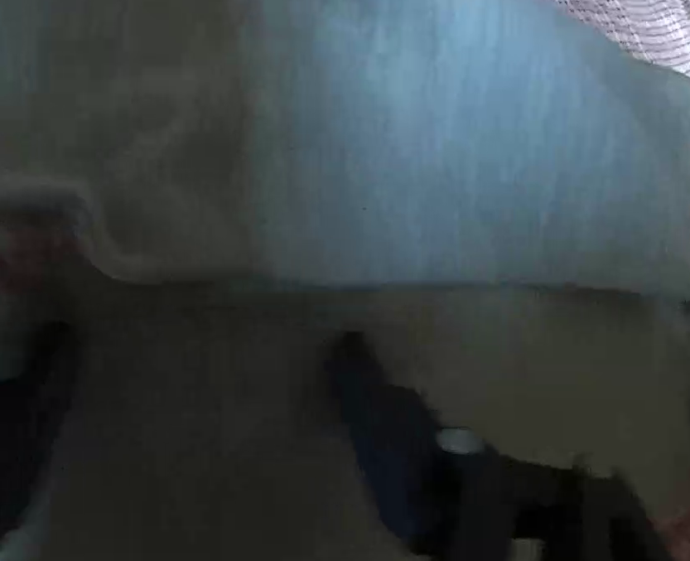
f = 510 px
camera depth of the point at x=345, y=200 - 15 centimeters
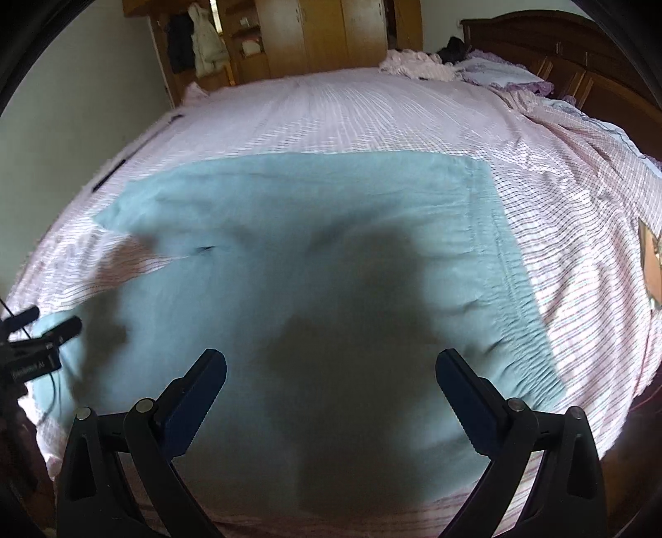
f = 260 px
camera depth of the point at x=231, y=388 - 15 centimeters
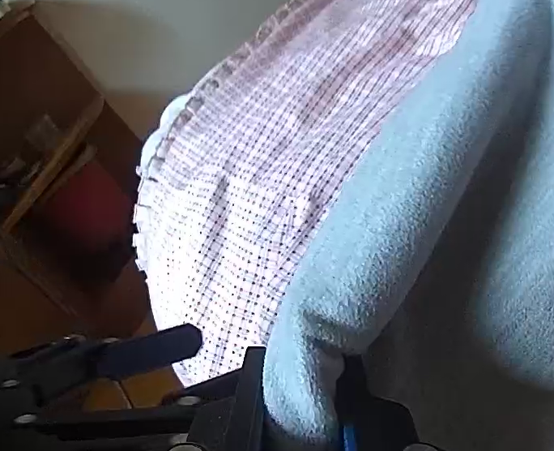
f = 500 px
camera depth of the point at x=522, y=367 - 11 centimeters
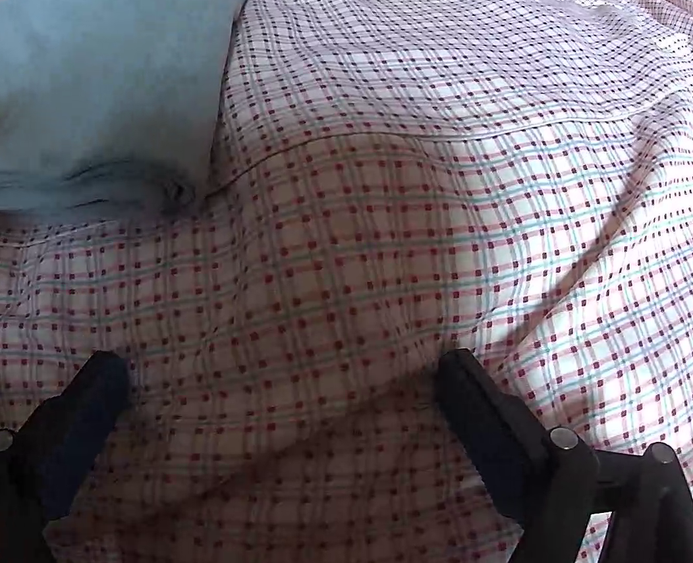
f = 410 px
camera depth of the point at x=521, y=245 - 12 centimeters
